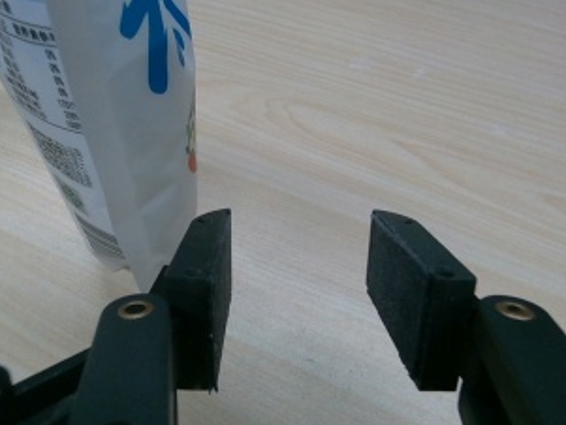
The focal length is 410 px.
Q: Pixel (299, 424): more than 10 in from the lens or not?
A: no
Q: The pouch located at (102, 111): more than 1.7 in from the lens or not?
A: yes
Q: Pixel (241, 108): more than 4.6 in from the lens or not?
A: yes
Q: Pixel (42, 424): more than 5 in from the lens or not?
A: no
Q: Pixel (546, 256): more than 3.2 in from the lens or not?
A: yes
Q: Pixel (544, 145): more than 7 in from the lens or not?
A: yes
